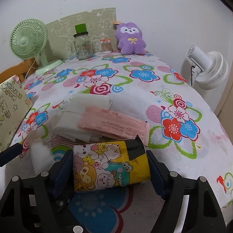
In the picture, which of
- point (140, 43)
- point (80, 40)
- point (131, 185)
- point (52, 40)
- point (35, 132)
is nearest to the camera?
point (131, 185)

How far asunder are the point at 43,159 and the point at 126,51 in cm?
50.6

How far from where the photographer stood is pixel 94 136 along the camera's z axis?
0.138m

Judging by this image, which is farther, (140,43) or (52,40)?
(52,40)

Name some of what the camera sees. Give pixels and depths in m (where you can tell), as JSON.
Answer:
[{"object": "glass mason jar", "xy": [83, 46]}, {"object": "green desk fan", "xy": [29, 43]}, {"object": "purple plush toy", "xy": [131, 38], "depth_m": 0.419}, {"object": "worktop", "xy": [172, 75], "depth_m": 0.277}, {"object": "white fan", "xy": [208, 68]}]

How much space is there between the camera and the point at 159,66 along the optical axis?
12.98 inches

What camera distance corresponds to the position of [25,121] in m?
0.184

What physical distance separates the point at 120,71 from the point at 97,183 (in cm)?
29.5

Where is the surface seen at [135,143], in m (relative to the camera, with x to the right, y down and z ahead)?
(0.019, 0.027, 0.109)

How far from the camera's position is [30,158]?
121 millimetres

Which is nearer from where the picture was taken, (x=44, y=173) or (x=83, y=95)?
(x=44, y=173)

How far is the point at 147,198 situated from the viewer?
0.086 meters

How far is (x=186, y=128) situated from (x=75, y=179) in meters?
0.162

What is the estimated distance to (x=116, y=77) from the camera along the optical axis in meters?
0.275

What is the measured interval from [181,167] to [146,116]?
0.300ft

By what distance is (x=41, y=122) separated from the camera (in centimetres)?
17.7

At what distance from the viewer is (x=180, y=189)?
5.1 cm

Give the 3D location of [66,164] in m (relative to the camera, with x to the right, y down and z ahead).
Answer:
(-0.043, 0.041, 0.081)
